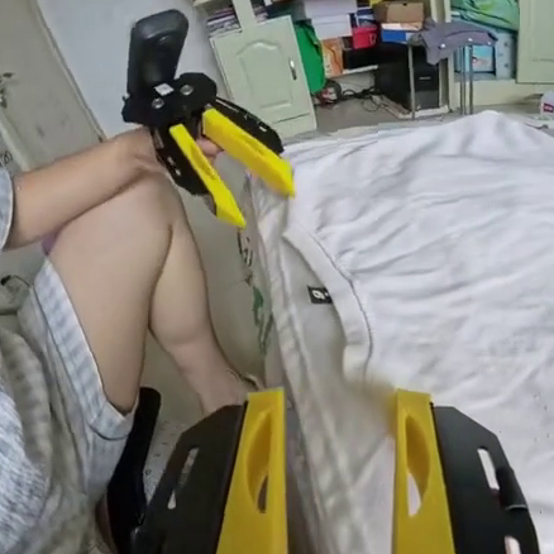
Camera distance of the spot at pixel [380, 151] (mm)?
The camera is 396 millimeters from the spot at pixel [380, 151].
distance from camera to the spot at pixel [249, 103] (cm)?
211.8 centimeters.
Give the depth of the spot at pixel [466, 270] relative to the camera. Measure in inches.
Depth: 8.9 inches.
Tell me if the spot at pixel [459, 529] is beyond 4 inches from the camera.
No.
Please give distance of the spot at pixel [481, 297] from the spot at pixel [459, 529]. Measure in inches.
Best guess: 7.2 inches.
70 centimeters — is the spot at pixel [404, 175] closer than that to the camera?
Yes.
